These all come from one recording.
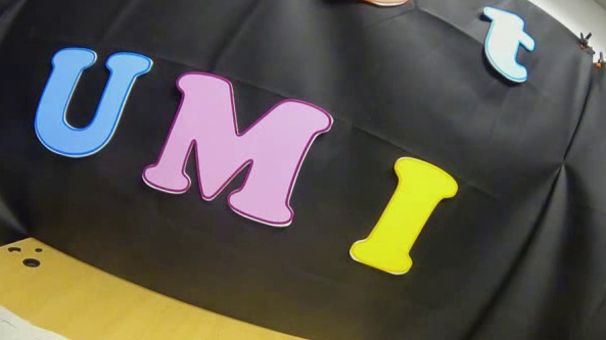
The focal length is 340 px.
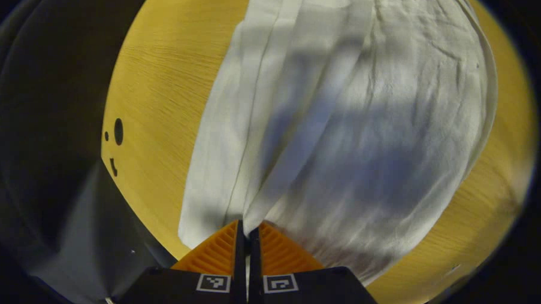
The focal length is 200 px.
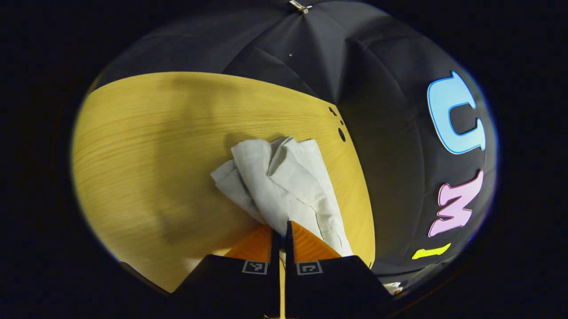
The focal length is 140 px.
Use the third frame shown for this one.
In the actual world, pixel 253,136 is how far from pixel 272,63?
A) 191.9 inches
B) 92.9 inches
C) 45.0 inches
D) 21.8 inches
D) 21.8 inches
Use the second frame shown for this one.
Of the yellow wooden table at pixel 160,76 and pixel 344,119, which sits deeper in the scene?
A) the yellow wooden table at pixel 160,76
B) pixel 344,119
A) the yellow wooden table at pixel 160,76
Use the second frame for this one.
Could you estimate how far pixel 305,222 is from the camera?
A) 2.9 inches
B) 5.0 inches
B) 5.0 inches
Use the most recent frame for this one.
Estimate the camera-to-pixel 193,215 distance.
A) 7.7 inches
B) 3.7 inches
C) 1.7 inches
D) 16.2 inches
B) 3.7 inches
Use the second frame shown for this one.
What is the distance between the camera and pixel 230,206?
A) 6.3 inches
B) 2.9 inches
A) 6.3 inches
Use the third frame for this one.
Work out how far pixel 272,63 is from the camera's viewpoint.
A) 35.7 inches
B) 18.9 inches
B) 18.9 inches
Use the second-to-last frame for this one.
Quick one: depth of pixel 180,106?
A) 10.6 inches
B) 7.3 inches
B) 7.3 inches
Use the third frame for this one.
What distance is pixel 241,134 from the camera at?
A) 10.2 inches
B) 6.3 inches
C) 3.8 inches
B) 6.3 inches
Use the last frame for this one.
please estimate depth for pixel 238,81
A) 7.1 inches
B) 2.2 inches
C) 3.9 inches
A) 7.1 inches
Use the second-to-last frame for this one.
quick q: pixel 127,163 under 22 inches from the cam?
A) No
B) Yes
B) Yes
